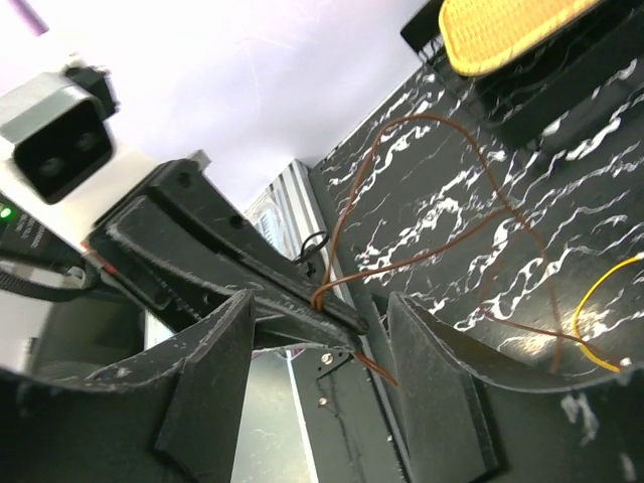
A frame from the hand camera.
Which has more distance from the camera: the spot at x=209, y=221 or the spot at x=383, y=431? The spot at x=383, y=431
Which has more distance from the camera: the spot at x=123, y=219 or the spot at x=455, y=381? The spot at x=123, y=219
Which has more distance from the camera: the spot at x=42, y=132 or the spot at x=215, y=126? The spot at x=215, y=126
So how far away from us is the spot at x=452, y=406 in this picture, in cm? 7.5 cm
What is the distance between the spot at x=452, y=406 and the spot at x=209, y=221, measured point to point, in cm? 14.8 cm
